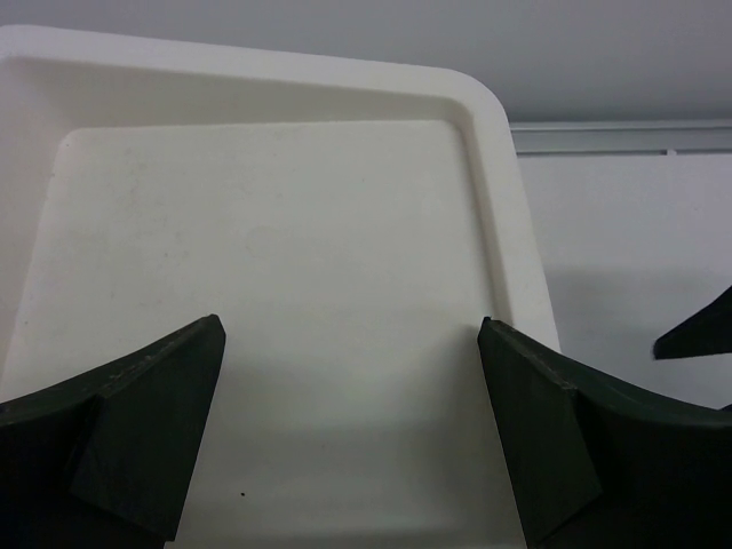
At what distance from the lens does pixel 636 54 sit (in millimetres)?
414

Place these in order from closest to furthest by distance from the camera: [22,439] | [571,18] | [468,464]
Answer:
[22,439], [468,464], [571,18]

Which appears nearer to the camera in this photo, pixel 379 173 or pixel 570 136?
pixel 379 173

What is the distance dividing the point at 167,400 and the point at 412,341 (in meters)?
0.09

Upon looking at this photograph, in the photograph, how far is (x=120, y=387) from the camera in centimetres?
9.0

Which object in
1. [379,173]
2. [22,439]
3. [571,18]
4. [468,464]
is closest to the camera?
[22,439]

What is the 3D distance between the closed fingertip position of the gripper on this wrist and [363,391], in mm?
24

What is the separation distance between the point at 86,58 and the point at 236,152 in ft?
0.21

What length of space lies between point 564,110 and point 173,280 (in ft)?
1.42

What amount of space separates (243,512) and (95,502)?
0.227 ft

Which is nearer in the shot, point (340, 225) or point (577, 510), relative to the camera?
point (577, 510)

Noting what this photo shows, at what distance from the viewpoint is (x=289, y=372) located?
0.518 ft

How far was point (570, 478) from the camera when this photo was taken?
86 mm

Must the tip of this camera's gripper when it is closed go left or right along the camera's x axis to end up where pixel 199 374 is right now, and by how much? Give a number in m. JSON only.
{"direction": "left", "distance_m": 0.043}

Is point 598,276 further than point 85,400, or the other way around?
point 598,276

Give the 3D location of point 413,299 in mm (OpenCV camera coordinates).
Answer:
(16, 9, 171)

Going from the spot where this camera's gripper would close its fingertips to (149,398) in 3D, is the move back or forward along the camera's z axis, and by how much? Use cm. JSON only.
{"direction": "back", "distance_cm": 4.9}

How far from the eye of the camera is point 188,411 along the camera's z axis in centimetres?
12.1

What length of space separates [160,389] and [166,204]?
9.8 cm

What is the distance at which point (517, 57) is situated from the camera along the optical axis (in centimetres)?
41.5

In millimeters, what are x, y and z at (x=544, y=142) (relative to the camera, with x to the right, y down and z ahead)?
(169, -128, 431)

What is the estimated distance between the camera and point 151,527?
101 mm

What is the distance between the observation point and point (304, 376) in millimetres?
157

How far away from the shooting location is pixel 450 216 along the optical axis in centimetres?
18.5

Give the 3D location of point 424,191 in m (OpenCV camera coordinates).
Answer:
(0.023, -0.035, 0.189)

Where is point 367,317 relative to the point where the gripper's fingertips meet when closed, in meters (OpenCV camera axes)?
(0.006, -0.003, 0.018)

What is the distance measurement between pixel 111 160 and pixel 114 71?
1.38 inches
